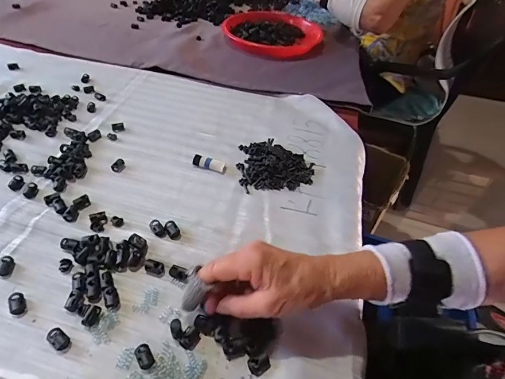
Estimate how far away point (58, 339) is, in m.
0.32
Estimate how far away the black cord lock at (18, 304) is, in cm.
34.1
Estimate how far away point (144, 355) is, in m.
0.31
